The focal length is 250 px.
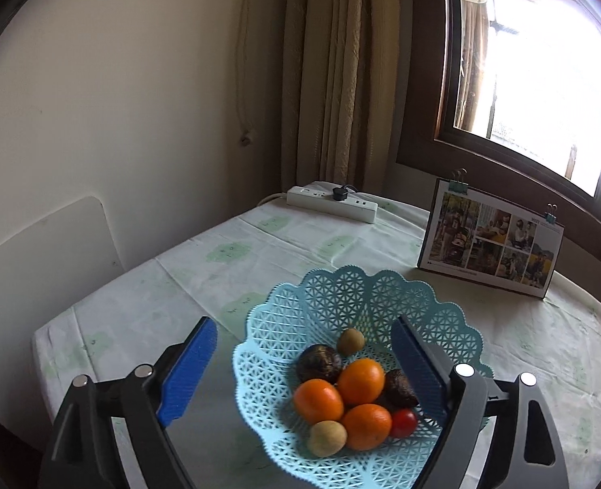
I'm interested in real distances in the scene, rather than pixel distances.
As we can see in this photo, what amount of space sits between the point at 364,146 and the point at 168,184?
1.933 ft

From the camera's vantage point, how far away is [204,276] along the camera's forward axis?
0.311m

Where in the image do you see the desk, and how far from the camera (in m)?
(151,288), 0.280 m

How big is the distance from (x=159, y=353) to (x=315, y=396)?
0.529ft

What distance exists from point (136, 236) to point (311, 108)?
2.103 feet

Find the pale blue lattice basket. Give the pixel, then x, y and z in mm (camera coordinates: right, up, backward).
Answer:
[345, 288], at (47, -46, -255)

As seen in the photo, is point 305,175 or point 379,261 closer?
point 379,261

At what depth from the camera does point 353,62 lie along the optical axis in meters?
0.550

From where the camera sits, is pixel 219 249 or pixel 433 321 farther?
pixel 219 249

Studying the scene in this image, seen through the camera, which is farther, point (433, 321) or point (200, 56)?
point (200, 56)

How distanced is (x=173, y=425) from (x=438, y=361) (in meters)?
0.203

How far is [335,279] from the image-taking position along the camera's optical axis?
0.253 metres

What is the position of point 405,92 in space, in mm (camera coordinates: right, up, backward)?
(343, 501, -654)

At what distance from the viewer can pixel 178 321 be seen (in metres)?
0.242

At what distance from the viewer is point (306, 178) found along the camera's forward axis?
83.4 centimetres

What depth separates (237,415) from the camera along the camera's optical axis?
16.5 centimetres

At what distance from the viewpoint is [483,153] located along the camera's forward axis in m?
0.647

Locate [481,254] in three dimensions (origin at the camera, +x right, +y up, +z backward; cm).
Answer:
(28.8, -1.3, -32.1)

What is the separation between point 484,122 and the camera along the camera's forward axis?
0.799 metres
